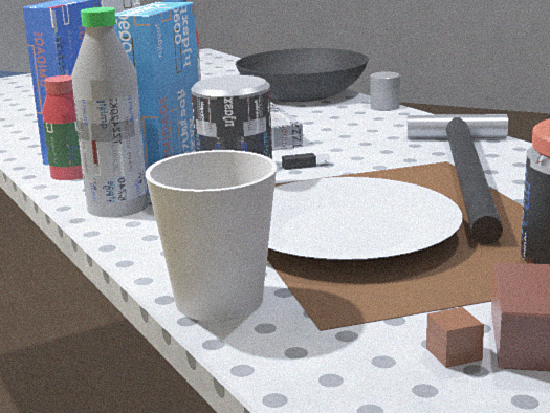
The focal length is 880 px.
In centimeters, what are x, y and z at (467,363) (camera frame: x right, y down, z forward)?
(11.9, 9.7, 55.0)

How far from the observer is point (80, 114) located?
78.7 cm

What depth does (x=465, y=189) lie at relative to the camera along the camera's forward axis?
0.788 metres

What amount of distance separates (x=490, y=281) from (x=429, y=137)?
1.234ft

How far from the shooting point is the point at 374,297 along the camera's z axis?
638 mm

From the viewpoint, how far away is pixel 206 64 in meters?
1.488

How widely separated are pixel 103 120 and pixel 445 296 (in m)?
0.341

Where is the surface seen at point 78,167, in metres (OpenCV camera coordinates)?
(-0.207, -0.041, 0.919)

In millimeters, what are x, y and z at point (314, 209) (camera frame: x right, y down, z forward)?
(36, 2, 799)

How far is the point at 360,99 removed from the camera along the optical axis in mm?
1212

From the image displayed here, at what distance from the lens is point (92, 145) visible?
0.790 meters

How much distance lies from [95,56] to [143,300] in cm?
24.2

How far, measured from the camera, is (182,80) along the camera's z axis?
0.868 metres

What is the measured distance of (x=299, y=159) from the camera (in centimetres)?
92.5

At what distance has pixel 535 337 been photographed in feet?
1.744

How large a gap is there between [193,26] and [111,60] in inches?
5.23
